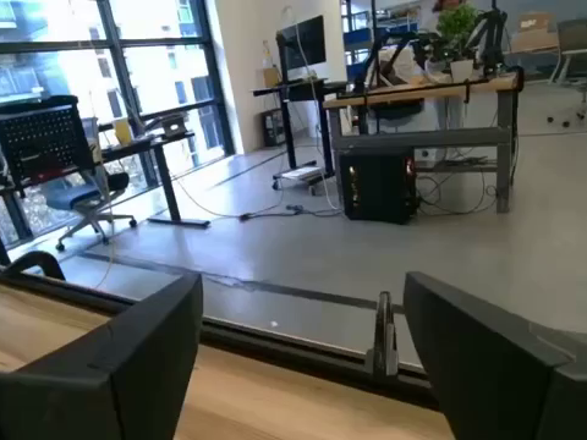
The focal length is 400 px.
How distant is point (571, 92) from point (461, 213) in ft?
8.86

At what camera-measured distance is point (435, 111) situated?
287.4cm

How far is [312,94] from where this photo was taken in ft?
10.20

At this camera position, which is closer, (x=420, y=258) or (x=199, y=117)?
(x=420, y=258)

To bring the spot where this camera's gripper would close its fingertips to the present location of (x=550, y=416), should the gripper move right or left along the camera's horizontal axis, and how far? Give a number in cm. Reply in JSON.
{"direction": "right", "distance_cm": 3.5}

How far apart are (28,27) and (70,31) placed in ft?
1.10

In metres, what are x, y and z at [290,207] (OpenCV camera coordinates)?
(-0.032, -0.101, 3.154)

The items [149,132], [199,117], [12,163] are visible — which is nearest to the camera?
[12,163]

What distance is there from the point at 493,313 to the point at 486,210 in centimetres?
282.4

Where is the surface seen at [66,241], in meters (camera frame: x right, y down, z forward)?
(-1.804, 0.170, 3.018)

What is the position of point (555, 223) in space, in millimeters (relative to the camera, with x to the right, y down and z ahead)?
(1480, 18, 2344)

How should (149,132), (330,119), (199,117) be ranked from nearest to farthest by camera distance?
(149,132), (330,119), (199,117)

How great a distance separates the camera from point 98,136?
7.983 ft

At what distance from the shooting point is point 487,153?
11.088ft

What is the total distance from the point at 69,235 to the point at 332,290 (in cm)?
206.8

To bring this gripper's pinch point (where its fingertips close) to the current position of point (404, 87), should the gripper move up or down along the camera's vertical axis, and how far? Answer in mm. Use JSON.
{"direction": "up", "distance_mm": 838}

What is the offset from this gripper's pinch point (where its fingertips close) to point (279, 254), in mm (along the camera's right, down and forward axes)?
(-92, 190, 2277)

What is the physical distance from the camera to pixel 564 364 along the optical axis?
0.200 ft

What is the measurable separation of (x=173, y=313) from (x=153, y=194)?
3976 mm

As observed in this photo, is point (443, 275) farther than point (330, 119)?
No

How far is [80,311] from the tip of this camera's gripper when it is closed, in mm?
474

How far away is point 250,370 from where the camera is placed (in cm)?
34.8

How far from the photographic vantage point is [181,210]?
3392 millimetres

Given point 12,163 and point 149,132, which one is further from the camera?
point 149,132

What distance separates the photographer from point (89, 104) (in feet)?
11.32

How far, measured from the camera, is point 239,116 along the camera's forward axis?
4.68 metres

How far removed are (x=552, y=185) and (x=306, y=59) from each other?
77.73 inches
